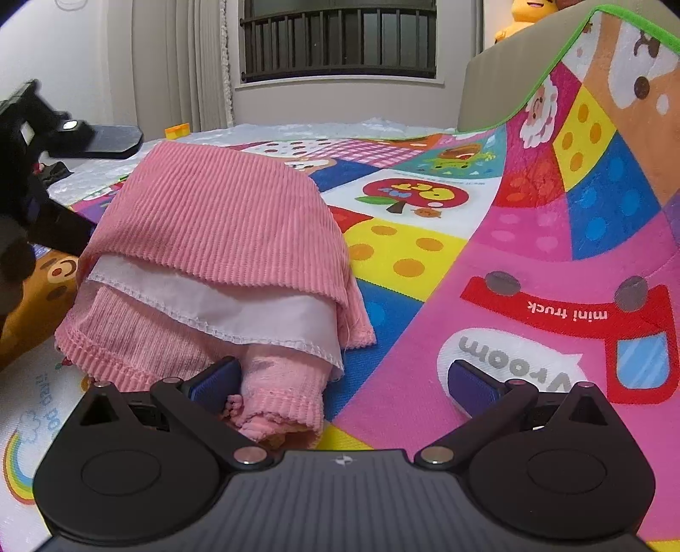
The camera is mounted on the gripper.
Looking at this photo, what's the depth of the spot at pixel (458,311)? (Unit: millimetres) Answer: Maybe 190 millimetres.
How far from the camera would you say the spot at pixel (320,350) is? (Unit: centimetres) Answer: The camera is 12.4 centimetres from the spot at pixel (320,350).
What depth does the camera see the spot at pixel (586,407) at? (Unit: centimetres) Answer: That's 6.8 centimetres.
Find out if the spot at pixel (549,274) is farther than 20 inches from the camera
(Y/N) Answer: N
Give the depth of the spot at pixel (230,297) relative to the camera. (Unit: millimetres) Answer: Close to 123 millimetres.
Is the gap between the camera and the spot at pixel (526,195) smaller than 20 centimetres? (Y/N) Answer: N
